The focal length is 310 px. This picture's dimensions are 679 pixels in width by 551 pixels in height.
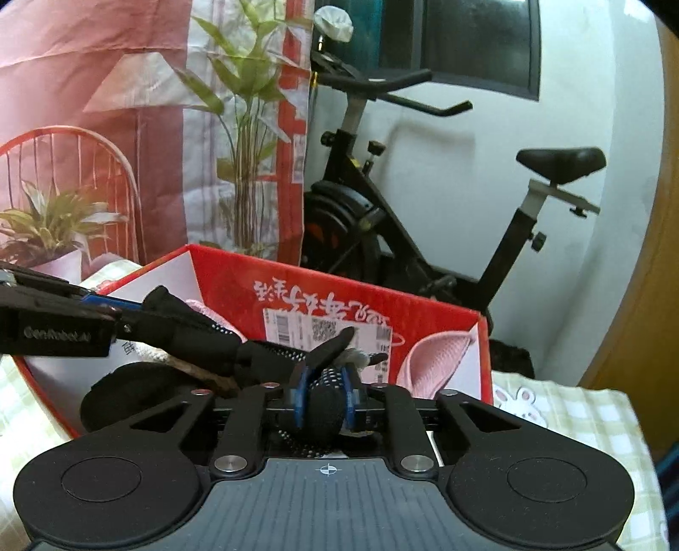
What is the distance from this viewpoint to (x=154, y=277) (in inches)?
11.02

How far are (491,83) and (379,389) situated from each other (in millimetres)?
1274

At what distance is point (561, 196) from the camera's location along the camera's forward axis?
584mm

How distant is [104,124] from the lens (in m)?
0.42

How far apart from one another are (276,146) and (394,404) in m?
0.84

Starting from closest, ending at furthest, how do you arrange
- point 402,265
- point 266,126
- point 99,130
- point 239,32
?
point 99,130
point 239,32
point 266,126
point 402,265

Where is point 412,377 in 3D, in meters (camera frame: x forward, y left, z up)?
(0.253, -0.073, -0.068)

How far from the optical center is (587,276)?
727 millimetres

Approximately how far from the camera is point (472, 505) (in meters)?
0.04

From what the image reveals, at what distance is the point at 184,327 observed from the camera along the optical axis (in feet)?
0.62

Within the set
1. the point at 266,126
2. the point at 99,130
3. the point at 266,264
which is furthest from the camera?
the point at 266,126

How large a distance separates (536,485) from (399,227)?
0.92 metres

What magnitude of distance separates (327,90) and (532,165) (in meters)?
0.80

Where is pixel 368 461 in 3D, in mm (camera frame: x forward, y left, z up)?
(58, -9, -34)

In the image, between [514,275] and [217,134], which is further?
[514,275]

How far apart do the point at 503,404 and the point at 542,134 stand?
0.92 meters

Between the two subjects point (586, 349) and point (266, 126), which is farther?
point (266, 126)

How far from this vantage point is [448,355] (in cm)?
24.5

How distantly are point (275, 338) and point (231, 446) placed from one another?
0.26m

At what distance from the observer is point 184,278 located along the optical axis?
1.048ft

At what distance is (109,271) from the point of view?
0.52m

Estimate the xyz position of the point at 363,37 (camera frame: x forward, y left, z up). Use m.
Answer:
(1.104, -0.176, 1.213)

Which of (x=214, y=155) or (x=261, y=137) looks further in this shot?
(x=261, y=137)
